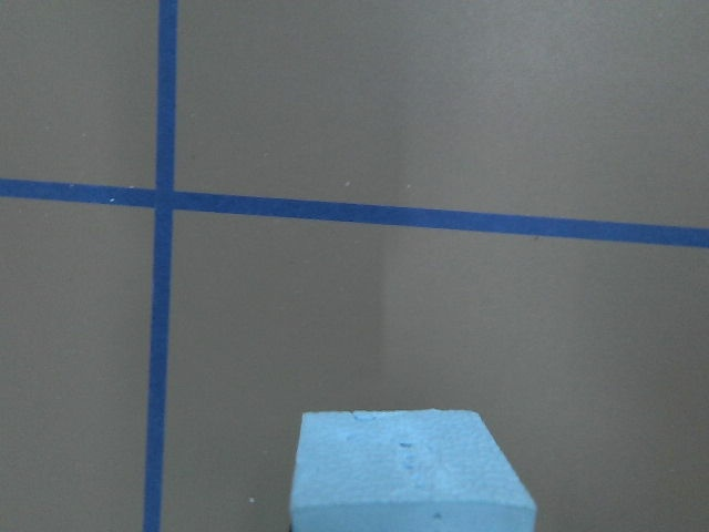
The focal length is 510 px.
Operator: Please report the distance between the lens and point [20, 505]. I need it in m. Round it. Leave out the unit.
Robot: 0.29
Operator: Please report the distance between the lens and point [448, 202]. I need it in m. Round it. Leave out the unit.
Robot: 0.27
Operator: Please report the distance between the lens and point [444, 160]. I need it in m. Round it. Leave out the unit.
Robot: 0.27
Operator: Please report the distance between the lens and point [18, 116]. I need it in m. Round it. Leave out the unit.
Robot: 0.28
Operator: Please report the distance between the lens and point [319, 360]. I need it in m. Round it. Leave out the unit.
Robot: 0.28
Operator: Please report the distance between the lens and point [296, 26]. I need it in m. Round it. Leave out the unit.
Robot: 0.27
